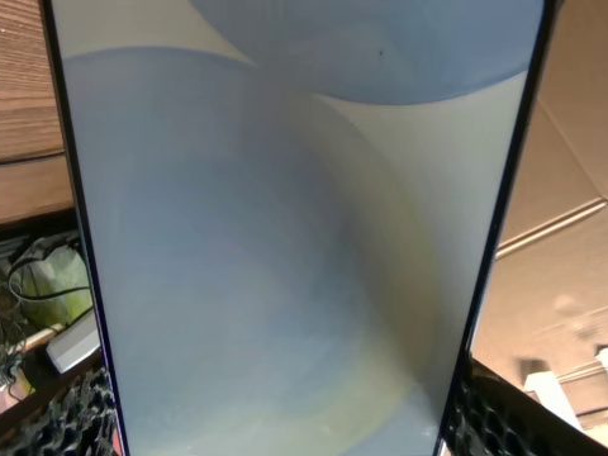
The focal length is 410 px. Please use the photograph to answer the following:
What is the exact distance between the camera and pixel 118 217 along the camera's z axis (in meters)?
0.071

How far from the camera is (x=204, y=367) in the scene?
8.3 cm

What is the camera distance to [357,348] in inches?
3.20

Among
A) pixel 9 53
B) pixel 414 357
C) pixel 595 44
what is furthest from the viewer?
pixel 595 44

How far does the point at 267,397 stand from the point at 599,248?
94.4cm

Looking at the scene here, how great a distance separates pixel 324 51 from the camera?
6.1 cm

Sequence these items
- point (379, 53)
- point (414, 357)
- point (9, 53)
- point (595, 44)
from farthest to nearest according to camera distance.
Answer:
point (595, 44) → point (9, 53) → point (414, 357) → point (379, 53)

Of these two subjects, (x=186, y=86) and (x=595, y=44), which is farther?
(x=595, y=44)

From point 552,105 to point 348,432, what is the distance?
2.933 feet

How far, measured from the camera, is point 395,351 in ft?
0.268

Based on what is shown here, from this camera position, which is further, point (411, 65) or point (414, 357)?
point (414, 357)

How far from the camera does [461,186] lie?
0.070 m

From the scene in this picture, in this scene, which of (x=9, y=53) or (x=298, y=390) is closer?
(x=298, y=390)

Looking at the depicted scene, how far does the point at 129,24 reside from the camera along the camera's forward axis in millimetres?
60

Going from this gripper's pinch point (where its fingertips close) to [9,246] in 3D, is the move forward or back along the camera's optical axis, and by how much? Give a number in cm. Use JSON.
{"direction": "forward", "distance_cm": 33.2}

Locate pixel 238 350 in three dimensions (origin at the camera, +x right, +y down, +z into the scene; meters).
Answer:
(-0.013, 0.024, 0.081)

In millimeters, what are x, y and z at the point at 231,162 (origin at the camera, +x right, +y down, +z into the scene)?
(-12, -11, 68)

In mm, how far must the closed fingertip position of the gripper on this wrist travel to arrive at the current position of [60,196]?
441

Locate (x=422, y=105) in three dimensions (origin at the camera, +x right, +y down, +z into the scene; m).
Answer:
(0.018, -0.019, 0.065)

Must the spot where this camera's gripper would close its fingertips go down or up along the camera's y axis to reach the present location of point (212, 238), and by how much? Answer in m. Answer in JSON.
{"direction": "up", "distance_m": 0.032}

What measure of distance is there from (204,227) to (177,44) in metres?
0.030

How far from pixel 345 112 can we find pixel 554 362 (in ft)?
3.429

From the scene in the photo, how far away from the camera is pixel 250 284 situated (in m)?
0.076

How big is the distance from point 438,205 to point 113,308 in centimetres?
6.3

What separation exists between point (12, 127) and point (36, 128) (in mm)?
20

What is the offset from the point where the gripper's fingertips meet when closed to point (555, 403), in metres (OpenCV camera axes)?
(0.560, 0.354, 0.824)

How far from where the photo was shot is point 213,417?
0.088 meters
